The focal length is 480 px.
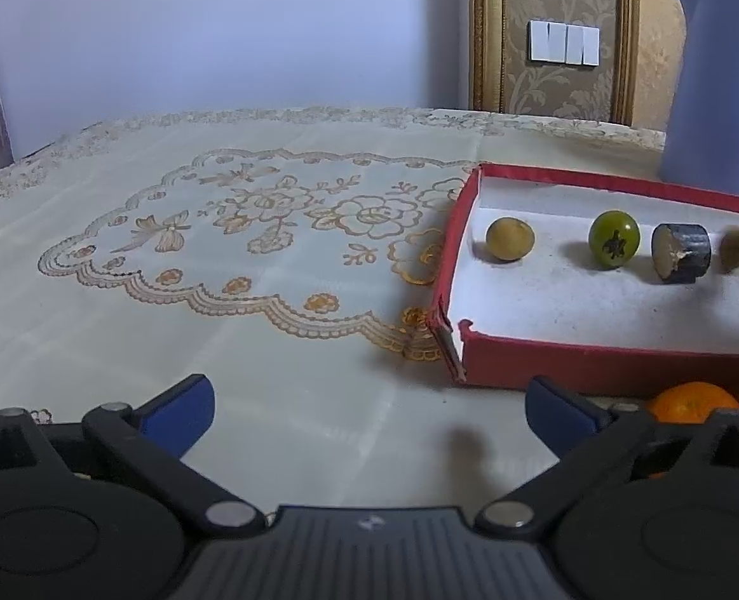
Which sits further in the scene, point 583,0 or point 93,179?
point 583,0

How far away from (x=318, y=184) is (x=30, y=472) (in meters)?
0.36

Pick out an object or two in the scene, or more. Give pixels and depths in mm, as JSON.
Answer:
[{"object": "red box", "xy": [666, 364], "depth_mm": 157}]

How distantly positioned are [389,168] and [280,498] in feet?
1.10

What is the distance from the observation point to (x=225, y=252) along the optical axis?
0.990ft

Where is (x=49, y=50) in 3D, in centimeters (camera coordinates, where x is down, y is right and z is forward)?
(-61.2, -81.6, 87.2)

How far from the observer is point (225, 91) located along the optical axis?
980 millimetres

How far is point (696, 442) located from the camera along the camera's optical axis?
0.07m

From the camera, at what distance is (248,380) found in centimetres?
20.2

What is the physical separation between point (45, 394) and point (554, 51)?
1051 mm

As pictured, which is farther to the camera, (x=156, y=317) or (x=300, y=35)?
(x=300, y=35)

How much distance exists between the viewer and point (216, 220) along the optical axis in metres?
0.35

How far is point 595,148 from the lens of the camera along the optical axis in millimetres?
476

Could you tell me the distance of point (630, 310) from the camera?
230 mm

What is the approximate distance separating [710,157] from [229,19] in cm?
97.3

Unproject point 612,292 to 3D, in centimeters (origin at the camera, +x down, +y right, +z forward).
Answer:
(-0.2, 13.8, 24.6)

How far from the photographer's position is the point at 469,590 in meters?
0.05

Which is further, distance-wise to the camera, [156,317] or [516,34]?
[516,34]
